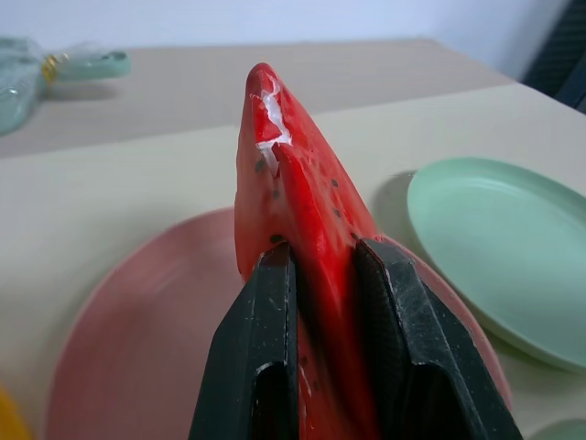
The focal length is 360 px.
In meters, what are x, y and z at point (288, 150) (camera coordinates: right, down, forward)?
(-0.001, -0.019, 0.098)

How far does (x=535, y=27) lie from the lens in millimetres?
913

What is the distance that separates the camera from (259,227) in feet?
0.344

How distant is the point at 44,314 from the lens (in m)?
0.197

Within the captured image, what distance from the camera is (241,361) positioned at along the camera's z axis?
0.198ft

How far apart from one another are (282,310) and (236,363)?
1.2 cm

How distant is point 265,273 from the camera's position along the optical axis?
2.93 inches

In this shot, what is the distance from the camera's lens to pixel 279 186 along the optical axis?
93 millimetres

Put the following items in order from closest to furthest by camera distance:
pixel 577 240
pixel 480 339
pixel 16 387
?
pixel 16 387
pixel 480 339
pixel 577 240

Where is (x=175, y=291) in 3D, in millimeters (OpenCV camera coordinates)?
(-69, 41, 211)

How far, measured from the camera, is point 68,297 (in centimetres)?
20.7

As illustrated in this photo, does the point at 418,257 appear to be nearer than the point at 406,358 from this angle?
No

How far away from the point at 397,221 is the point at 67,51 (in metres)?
0.408

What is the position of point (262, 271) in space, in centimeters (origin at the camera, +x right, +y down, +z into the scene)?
(-0.6, 1.0, 7.5)

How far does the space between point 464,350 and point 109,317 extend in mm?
181

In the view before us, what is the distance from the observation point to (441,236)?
30.2 cm

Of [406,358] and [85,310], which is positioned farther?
[85,310]

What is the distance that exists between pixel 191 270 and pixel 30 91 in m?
0.269

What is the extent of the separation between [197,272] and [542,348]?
214 millimetres

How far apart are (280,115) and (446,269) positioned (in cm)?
21.2

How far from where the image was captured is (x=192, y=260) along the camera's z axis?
225 mm

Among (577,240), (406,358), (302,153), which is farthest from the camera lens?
(577,240)

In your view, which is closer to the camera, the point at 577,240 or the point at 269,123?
the point at 269,123
